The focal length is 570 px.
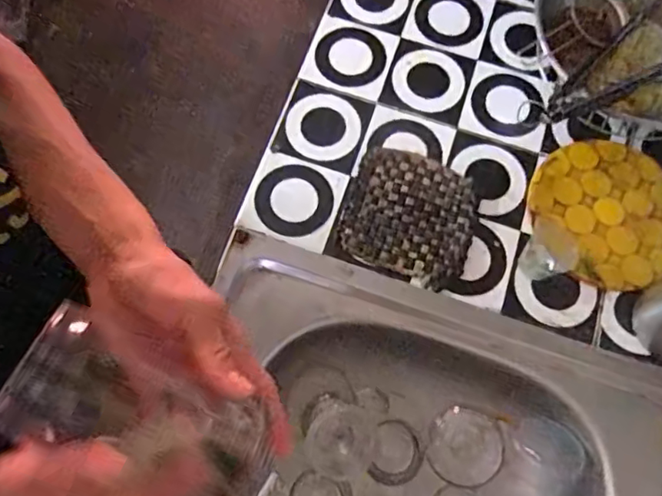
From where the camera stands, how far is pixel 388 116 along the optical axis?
665 millimetres

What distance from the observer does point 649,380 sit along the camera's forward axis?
568 mm

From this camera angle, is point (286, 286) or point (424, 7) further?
point (424, 7)

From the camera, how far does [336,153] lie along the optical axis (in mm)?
651

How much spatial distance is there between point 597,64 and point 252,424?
557 millimetres

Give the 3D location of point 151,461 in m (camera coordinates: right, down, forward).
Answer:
(-0.082, 0.097, 0.267)

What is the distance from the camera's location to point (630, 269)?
0.608 metres

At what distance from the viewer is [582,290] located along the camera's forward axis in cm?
60.9

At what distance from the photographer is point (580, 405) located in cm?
57.6

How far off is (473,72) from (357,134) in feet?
0.550

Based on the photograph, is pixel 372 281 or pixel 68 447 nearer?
pixel 68 447

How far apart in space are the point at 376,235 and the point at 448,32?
0.935 feet

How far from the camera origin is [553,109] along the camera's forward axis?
21.27 inches

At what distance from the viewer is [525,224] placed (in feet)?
2.050

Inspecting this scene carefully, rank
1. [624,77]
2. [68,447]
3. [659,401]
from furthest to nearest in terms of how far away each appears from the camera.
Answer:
[624,77], [659,401], [68,447]

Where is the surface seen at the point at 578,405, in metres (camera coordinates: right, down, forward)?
(0.248, 0.156, 0.575)

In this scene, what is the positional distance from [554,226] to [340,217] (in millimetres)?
235

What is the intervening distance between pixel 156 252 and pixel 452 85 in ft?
1.537

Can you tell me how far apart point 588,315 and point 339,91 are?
0.373 meters

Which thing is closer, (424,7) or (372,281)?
(372,281)

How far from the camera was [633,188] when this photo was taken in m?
0.632

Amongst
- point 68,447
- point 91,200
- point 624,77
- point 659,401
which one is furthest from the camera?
point 624,77

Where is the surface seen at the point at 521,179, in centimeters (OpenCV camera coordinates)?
(21.5, -7.8, 64.3)
